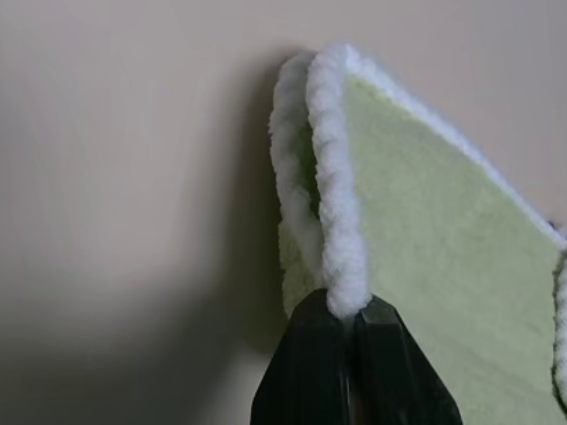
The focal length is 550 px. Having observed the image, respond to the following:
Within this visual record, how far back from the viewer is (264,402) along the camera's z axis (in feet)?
0.270

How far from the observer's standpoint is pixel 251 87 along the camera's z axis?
0.159m

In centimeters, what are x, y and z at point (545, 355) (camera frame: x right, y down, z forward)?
(12.9, 7.0, 26.2)

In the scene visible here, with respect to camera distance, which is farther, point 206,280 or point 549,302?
point 549,302

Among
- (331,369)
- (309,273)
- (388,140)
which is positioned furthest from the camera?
(388,140)

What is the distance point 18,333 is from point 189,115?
6.7 centimetres

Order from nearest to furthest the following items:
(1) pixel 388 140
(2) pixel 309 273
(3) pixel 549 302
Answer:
(2) pixel 309 273, (1) pixel 388 140, (3) pixel 549 302

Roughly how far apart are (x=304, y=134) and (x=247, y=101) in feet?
0.079

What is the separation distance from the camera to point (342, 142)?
0.430 ft

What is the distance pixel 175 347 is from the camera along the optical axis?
12.8 cm

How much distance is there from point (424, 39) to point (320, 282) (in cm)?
14.9

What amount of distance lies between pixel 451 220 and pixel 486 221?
25 mm

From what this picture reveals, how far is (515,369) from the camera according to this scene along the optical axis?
223 mm

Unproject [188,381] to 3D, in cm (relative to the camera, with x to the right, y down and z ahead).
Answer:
(-2.3, 4.1, 12.9)

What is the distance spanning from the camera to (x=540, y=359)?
0.838ft

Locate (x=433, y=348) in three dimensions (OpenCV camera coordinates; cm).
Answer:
(5.0, 4.5, 17.7)

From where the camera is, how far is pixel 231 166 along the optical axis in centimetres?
14.9

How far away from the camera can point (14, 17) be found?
0.369 ft

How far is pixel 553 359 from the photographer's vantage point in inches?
10.64

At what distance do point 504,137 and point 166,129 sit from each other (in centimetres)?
20.0

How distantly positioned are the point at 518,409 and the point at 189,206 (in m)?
0.157

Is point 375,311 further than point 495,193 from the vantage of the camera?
No
